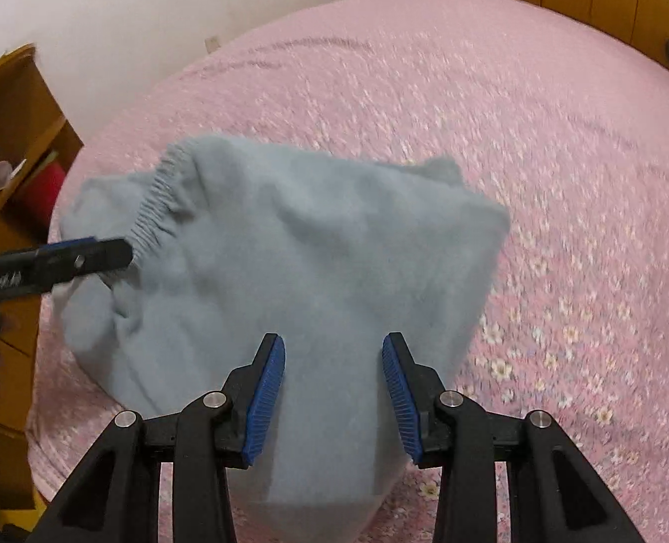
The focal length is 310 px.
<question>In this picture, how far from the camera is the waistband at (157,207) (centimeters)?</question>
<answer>17.1 cm.</answer>
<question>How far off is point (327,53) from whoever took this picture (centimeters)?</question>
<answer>32.4 cm.</answer>
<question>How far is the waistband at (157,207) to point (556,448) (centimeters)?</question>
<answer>22.1 cm.</answer>
